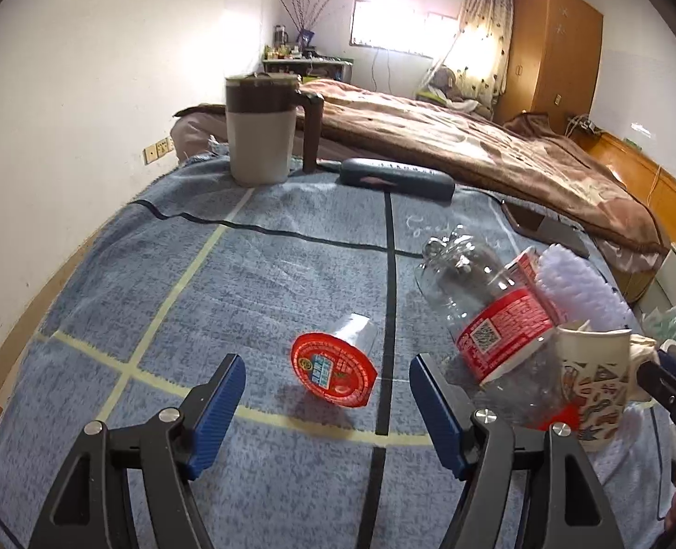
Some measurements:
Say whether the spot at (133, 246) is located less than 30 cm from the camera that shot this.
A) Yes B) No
A
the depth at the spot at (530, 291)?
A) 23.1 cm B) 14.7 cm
B
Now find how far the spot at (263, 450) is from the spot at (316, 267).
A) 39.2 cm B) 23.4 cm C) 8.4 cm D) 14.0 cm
D
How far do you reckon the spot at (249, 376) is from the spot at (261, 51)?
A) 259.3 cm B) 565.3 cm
A
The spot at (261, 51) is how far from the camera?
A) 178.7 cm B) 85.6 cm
A
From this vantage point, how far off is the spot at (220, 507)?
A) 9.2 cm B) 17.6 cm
A
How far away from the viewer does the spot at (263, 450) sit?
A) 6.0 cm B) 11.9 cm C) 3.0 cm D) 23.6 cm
B
